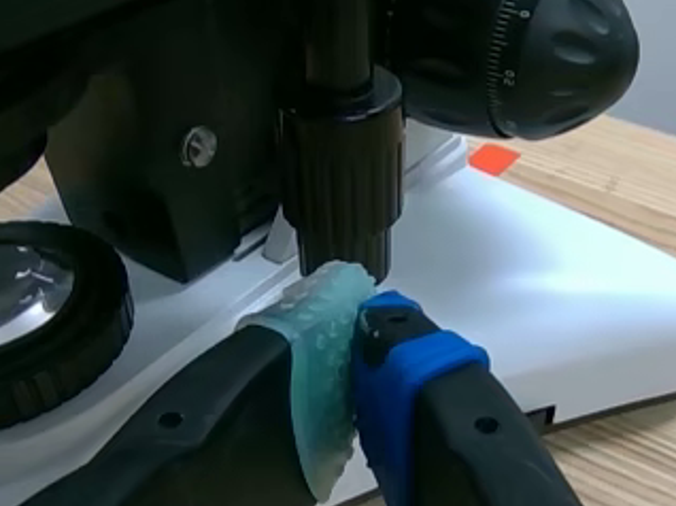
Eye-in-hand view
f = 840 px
* **nearer of the stage knob at (341, 169) and the surface at (415, 103):** the stage knob at (341, 169)
* **farther from lens, the surface at (69, 494) or the surface at (553, 60):** the surface at (553, 60)
* **the surface at (462, 220) depth (from camera):** 26.8 cm
* **farther one between the surface at (613, 111) and the surface at (113, 215):** the surface at (613, 111)
* **real distance the surface at (415, 103) to the stage knob at (341, 169):** 5.5 cm
* **est. distance the surface at (545, 45) to the surface at (613, 111):** 119.6 cm
